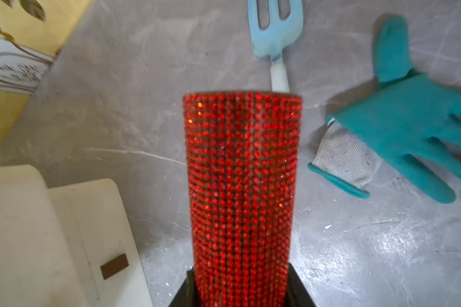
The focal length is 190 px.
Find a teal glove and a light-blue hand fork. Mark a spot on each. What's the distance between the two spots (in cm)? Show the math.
Teal glove: at (409, 117), depth ~ 18.2 cm
Light-blue hand fork: at (273, 38), depth ~ 23.6 cm
Difference across the image ~ 15.5 cm
Depth difference = 23.6 - 18.2 = 5.4 cm
Distance = sqrt(difference across the image**2 + depth difference**2) = sqrt(15.5**2 + 5.4**2) = 16.4 cm
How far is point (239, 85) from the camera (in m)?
0.261
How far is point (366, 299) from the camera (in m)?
0.224
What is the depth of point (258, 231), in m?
0.061
